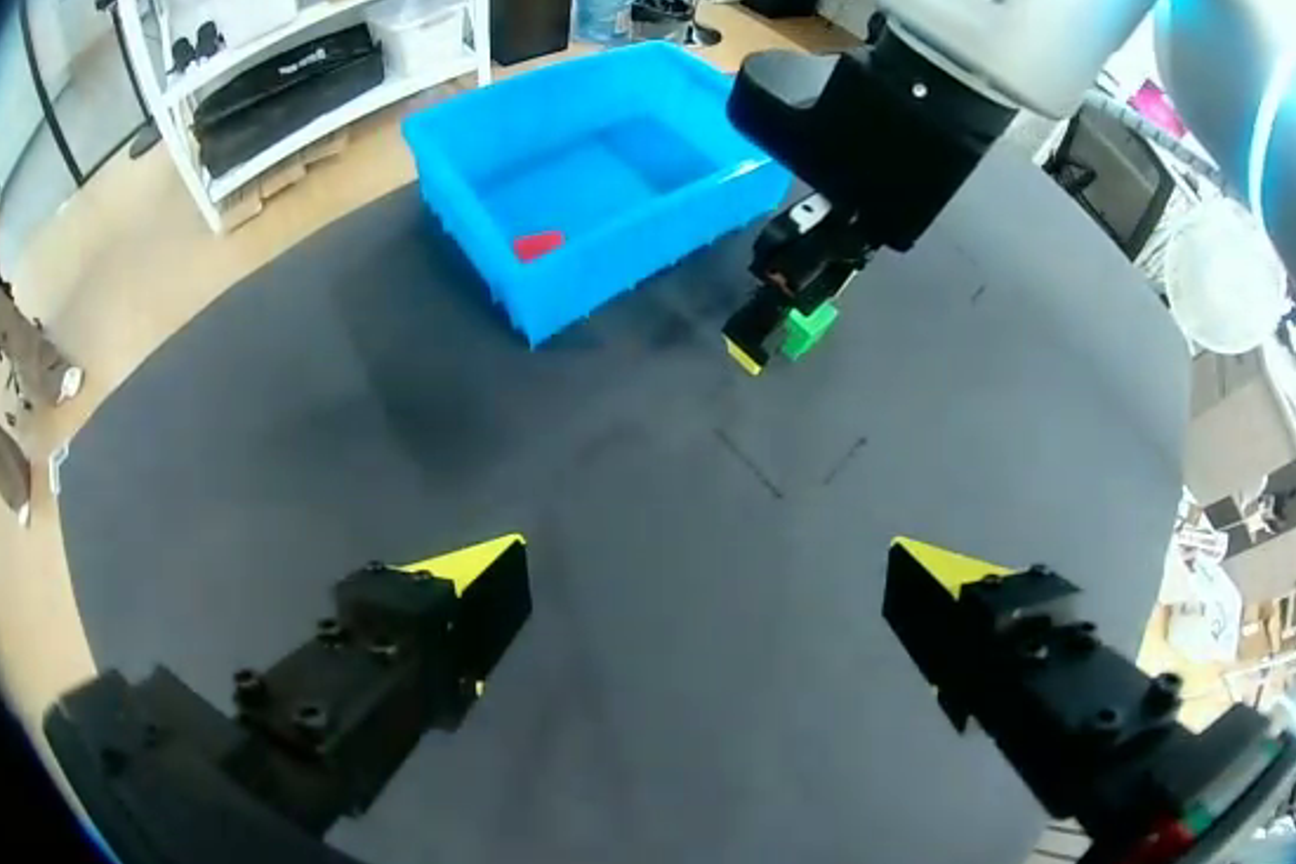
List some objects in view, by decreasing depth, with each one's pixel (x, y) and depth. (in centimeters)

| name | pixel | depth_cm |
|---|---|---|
| cardboard box | [326, 149] | 113.4 |
| blue plastic bin | [569, 184] | 33.0 |
| red block | [533, 246] | 26.0 |

